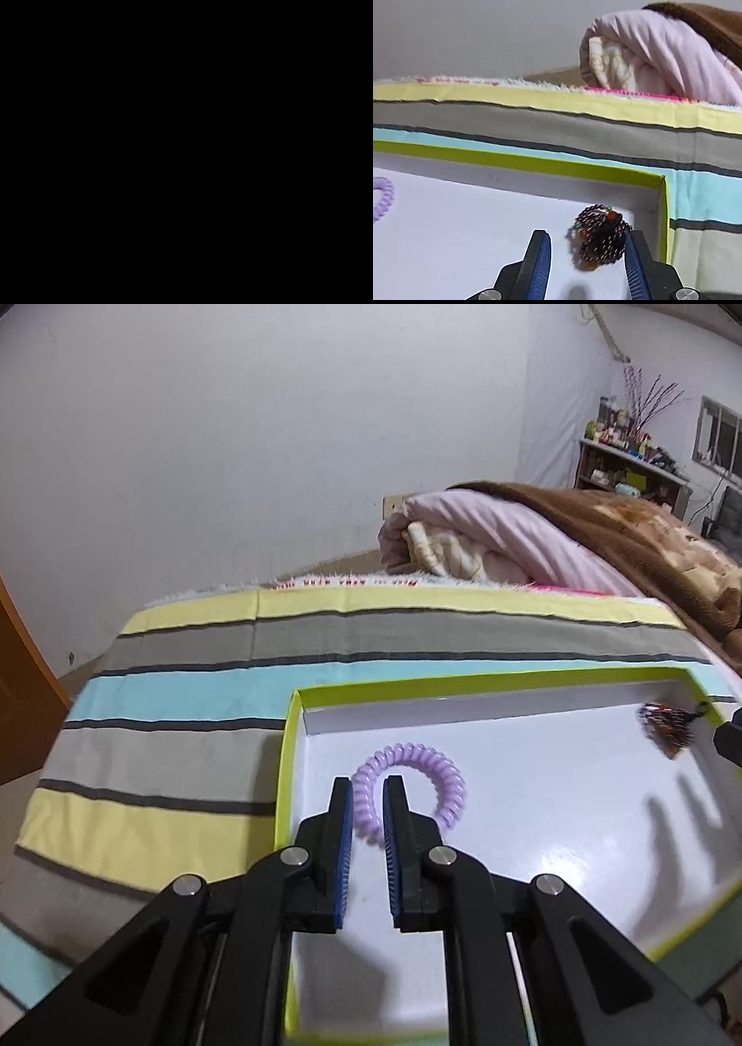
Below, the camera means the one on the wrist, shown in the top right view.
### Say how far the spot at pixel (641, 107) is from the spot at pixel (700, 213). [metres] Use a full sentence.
The distance separating the spot at pixel (641, 107) and the spot at pixel (700, 213) is roughly 0.129 m.

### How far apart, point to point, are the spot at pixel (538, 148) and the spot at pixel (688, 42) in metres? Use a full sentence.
Taking depth into account, the spot at pixel (538, 148) and the spot at pixel (688, 42) are 0.316 m apart.

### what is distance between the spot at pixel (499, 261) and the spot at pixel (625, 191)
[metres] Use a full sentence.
The direct distance between the spot at pixel (499, 261) and the spot at pixel (625, 191) works out to 0.089 m.

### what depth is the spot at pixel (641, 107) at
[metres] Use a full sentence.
The scene depth at the spot at pixel (641, 107) is 0.275 m.

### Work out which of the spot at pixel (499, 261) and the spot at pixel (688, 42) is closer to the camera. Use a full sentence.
Of the spot at pixel (499, 261) and the spot at pixel (688, 42), the shallower in depth is the spot at pixel (499, 261).

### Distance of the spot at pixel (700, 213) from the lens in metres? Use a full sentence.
The spot at pixel (700, 213) has a depth from the camera of 0.177 m.

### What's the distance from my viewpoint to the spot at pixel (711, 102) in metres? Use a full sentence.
From where the picture was taken, the spot at pixel (711, 102) is about 0.349 m away.

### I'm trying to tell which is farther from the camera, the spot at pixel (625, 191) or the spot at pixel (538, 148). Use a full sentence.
Checking the spot at pixel (625, 191) against the spot at pixel (538, 148), the farther from the camera turns out to be the spot at pixel (538, 148).

